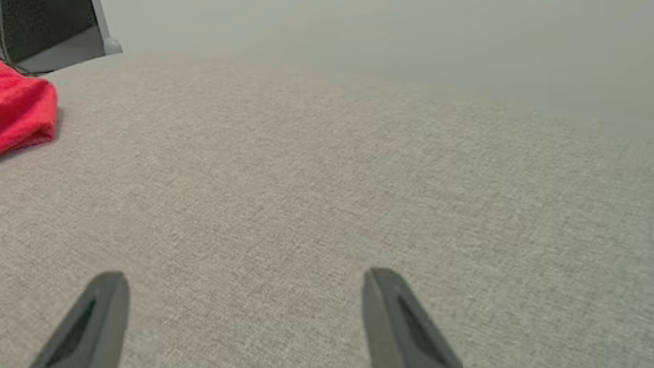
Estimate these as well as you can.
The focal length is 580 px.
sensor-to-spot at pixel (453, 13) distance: 26.4 inches
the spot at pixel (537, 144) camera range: 12.7 inches
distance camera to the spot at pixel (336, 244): 9.7 inches
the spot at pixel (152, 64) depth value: 20.1 inches
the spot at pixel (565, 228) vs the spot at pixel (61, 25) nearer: The spot at pixel (565, 228)
